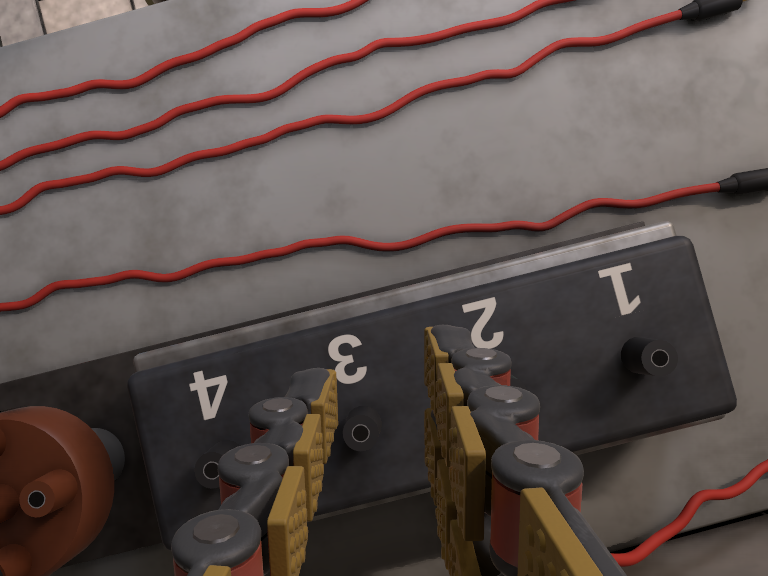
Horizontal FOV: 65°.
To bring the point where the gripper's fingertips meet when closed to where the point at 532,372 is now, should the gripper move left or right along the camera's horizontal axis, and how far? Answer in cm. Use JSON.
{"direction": "right", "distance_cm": 9.0}

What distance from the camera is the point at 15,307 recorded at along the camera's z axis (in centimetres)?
47.4

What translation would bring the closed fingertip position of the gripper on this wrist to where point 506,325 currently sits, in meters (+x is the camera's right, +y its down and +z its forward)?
(0.075, -0.015, 0.196)

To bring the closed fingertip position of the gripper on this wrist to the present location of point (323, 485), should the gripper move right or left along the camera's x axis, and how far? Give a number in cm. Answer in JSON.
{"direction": "left", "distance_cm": 3.5}

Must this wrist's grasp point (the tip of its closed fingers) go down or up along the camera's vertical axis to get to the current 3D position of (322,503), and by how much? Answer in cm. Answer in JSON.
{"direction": "down", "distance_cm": 9.1}

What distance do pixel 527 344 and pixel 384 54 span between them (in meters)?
0.270

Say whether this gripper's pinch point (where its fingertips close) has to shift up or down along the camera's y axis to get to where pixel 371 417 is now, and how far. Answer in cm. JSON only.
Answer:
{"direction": "down", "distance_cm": 3.5}

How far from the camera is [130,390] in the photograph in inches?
14.35

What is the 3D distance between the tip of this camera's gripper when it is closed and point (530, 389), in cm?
21.4

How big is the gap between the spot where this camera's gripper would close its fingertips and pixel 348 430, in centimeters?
17.3

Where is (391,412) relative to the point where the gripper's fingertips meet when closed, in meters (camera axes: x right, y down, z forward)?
(0.006, 0.037, 0.195)

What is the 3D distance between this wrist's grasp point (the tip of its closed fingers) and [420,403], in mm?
199

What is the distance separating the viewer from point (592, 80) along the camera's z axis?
48.0cm

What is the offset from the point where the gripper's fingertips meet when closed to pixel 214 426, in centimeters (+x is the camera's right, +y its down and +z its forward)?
(-10.1, 4.6, 19.7)

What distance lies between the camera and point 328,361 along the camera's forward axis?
362 millimetres

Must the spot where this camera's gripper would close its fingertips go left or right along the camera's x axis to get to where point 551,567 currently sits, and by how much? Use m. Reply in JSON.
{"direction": "right", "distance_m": 0.023}

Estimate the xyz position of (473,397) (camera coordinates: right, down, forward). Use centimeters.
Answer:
(1.9, 2.3, 12.5)

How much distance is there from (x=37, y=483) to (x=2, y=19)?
1.431 meters

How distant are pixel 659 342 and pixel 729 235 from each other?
19.9cm

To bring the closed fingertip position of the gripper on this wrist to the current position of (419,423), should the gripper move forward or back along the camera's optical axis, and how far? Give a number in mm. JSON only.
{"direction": "forward", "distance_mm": 194}
